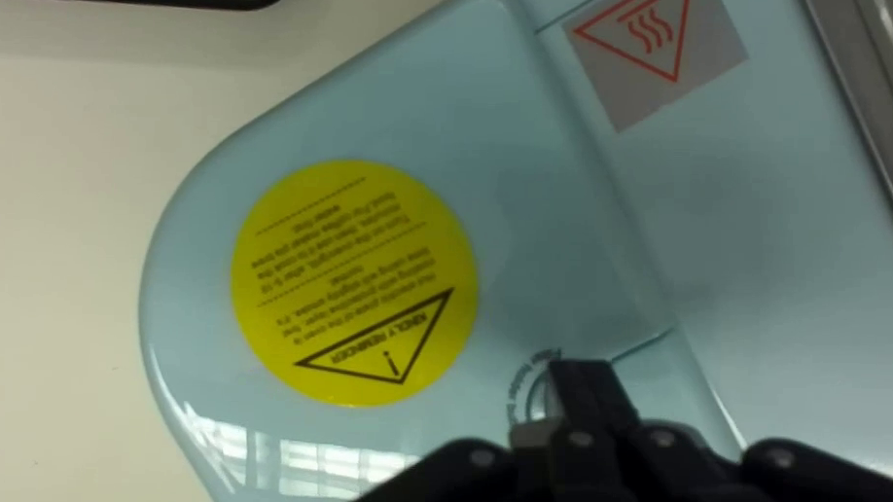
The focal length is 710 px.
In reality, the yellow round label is 6 centimeters wide.
